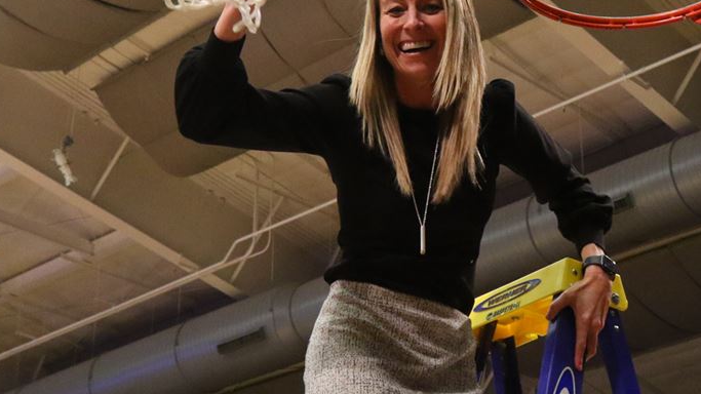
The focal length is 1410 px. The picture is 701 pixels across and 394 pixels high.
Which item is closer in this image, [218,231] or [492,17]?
[492,17]

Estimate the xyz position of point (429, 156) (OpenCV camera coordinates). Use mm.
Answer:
(132, -68, 2357)

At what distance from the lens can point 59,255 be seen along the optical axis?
52.1 feet

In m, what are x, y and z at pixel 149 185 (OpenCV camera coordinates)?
(-1.87, -0.11, 13.29)

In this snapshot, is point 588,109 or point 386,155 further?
point 588,109

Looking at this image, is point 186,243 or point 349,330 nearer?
point 349,330

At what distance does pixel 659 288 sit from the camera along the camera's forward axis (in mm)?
13145

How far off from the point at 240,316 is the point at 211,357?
569 mm

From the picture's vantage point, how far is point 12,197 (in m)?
14.7

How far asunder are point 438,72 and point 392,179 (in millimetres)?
193

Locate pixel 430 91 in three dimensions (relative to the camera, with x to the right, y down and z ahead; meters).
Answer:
(0.14, -0.18, 2.38)

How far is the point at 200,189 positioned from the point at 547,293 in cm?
1118

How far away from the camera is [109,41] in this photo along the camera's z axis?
9.66 m

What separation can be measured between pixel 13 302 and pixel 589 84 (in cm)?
779

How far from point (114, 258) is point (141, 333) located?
222 centimetres

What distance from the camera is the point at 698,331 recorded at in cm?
1340

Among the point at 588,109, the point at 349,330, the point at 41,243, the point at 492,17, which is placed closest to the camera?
the point at 349,330

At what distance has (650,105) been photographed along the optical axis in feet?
36.4

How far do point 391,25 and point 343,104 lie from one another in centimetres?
15

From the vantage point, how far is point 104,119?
13.0m

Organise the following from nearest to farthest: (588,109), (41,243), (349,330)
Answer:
(349,330) < (588,109) < (41,243)

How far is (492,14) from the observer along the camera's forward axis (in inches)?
393

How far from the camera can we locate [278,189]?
14.2 meters
